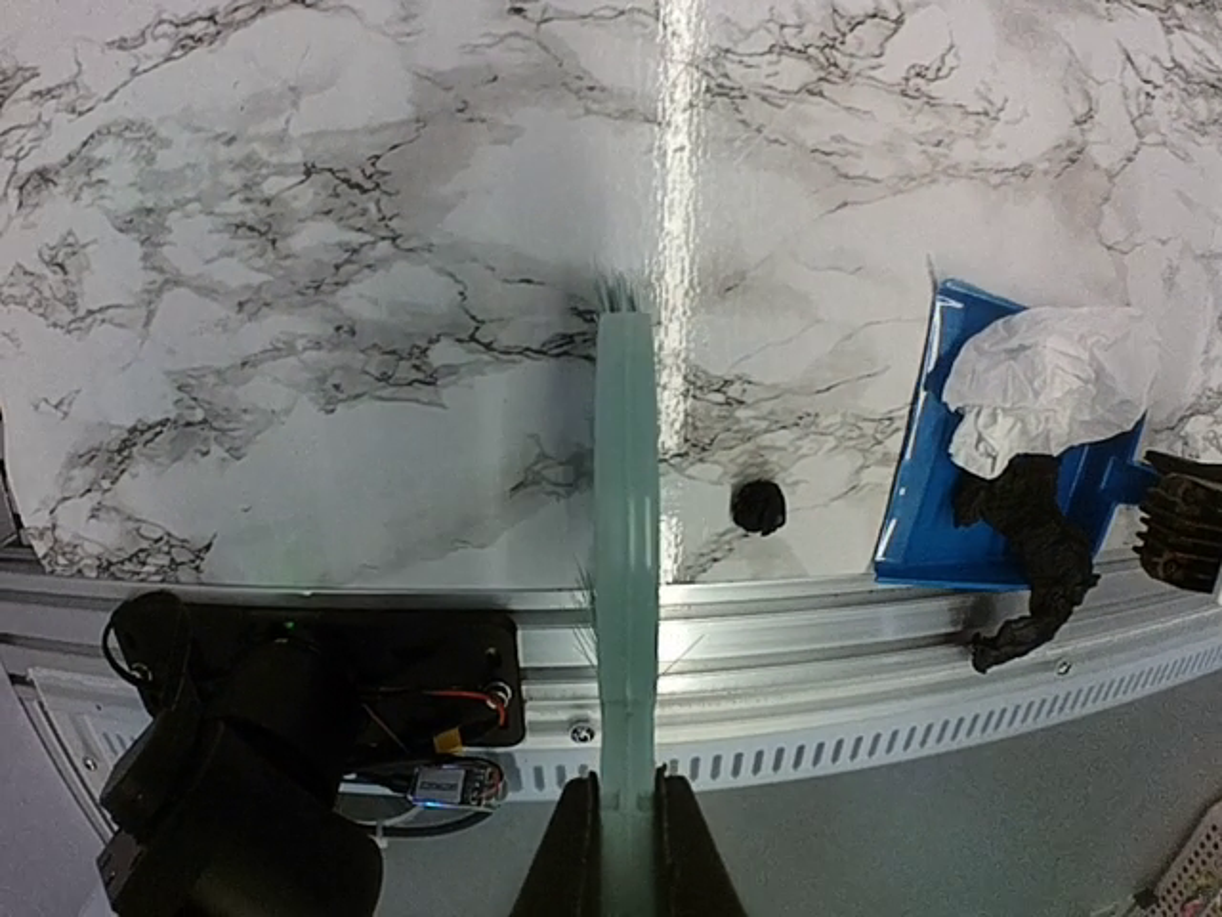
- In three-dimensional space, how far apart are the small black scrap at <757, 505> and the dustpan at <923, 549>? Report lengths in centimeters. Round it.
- 9 cm.
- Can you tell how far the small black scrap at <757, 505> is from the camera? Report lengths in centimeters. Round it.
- 24 cm.
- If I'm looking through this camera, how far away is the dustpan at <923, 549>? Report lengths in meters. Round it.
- 0.26 m.
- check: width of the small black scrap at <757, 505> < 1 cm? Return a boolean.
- False
